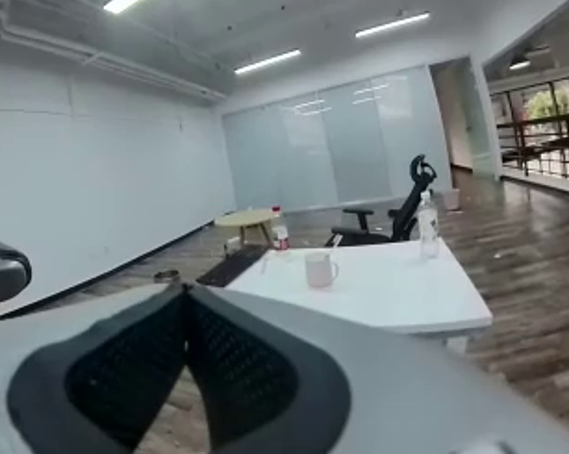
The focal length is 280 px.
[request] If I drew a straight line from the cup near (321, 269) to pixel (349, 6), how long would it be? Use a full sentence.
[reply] The vector from the cup near (321, 269) to pixel (349, 6) has a length of 475.4 centimeters.
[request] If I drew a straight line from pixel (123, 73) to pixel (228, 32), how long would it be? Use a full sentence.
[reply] The vector from pixel (123, 73) to pixel (228, 32) has a length of 236.0 centimeters.
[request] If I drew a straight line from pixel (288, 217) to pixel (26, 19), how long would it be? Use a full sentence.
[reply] The vector from pixel (288, 217) to pixel (26, 19) has a length of 507.9 centimeters.
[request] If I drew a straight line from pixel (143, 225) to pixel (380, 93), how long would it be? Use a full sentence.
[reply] The vector from pixel (143, 225) to pixel (380, 93) has a length of 467.1 centimeters.
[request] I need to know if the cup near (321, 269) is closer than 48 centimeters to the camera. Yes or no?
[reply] no
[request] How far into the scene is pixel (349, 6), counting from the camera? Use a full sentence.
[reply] Measured from the camera, pixel (349, 6) is 383.3 centimeters away.
